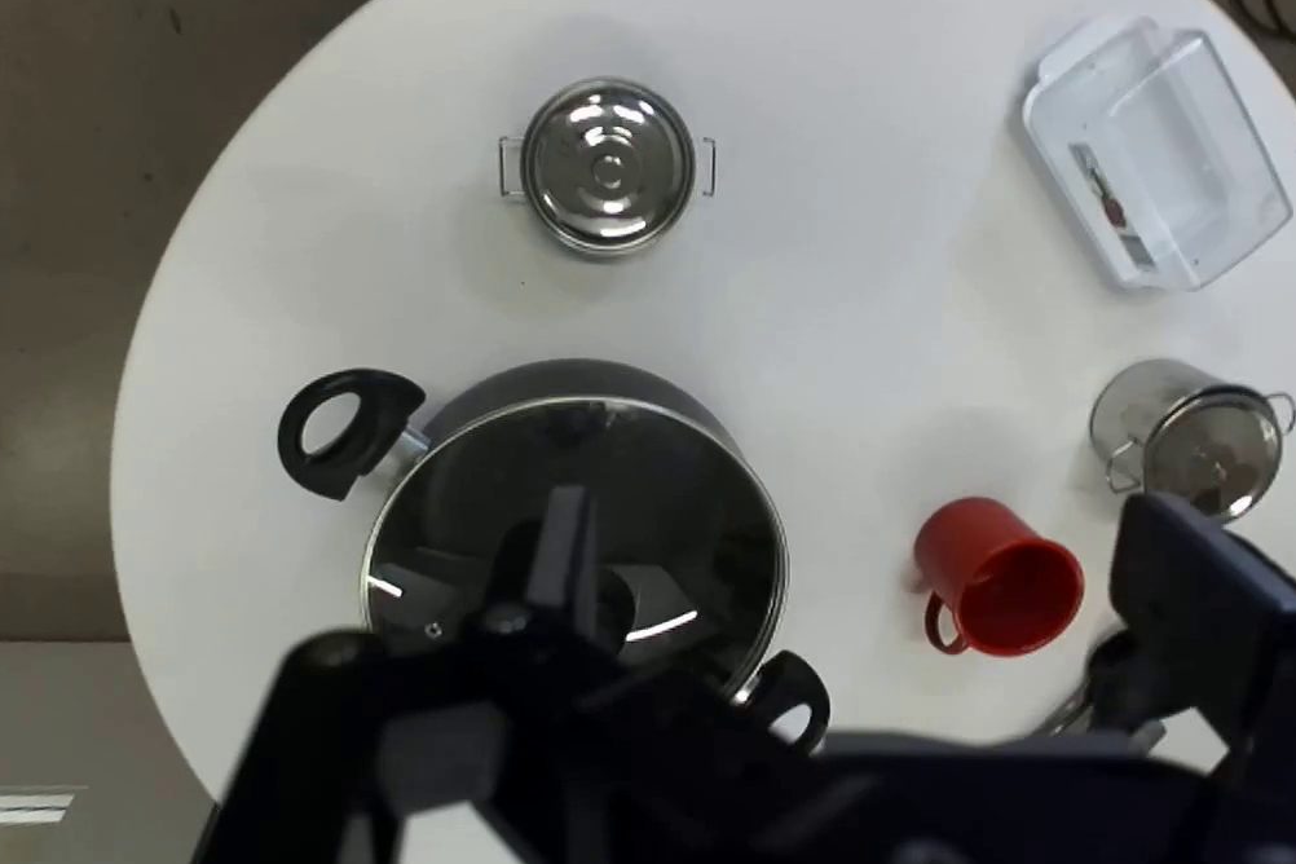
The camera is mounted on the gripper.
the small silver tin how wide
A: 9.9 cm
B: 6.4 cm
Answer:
A
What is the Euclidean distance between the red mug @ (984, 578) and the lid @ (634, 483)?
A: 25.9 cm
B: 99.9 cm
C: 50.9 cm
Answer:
A
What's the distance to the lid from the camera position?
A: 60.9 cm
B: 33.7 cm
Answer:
A
